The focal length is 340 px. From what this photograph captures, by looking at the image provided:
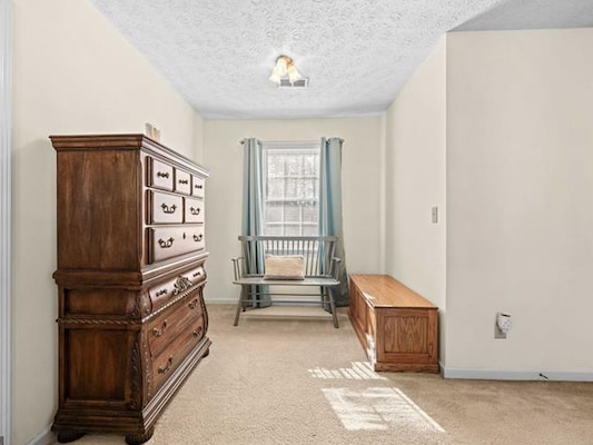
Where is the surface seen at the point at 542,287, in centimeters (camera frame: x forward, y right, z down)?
(250, 179, 47)

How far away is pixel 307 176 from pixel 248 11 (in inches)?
103

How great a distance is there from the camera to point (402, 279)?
3672mm

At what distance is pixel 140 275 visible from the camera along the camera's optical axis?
1.69 metres

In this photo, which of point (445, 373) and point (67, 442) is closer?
point (67, 442)

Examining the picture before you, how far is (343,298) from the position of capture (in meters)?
4.47

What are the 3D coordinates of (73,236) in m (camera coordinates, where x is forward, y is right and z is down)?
(1.71, -1.14, 0.07)

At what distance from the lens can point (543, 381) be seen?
8.15 ft

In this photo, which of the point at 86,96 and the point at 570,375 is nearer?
the point at 86,96

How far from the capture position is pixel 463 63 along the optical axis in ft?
8.27

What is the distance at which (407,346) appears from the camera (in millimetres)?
2631

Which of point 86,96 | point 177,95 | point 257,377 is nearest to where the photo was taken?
point 86,96

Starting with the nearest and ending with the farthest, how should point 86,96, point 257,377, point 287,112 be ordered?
point 86,96, point 257,377, point 287,112

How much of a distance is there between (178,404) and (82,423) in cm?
54

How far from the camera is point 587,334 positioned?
8.18 ft

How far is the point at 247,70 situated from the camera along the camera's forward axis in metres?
3.10

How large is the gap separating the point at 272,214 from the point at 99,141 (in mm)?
3139

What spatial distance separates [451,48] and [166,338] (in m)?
2.82

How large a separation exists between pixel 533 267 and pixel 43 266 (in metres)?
3.12

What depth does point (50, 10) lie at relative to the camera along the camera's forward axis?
1764 mm

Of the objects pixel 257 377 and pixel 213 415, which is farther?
pixel 257 377

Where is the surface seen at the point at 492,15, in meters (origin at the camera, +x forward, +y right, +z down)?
(2.31, 1.32, -1.40)

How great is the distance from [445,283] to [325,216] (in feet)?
7.08
